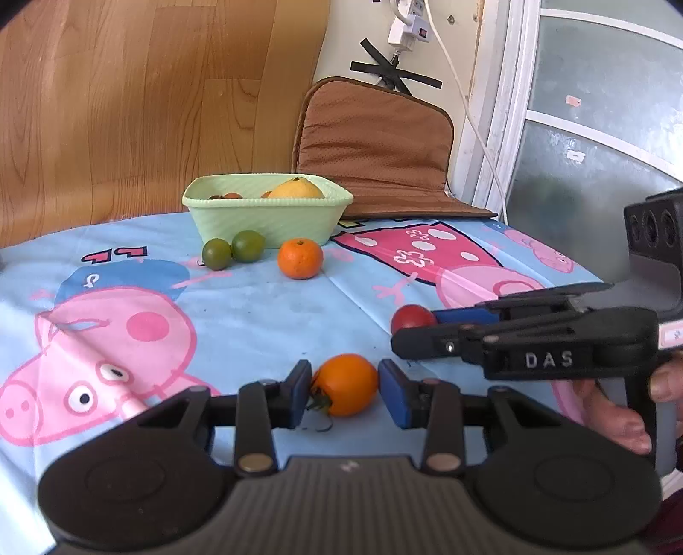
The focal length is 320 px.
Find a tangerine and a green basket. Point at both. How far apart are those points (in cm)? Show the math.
Tangerine: at (299, 257), depth ≈ 25.5 cm
Green basket: at (281, 220), depth ≈ 29.5 cm
Difference in the image plane ≈ 4.8 cm
Depth difference = 29.5 − 25.5 = 4.0 cm
Distance = √(difference in the image plane² + depth difference²) = √(4.8² + 4.0²) = 6.2 cm
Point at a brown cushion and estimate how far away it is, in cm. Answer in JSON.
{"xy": [383, 143], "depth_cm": 56.8}
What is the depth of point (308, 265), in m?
0.259
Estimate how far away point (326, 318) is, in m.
0.226
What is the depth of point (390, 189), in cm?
60.8
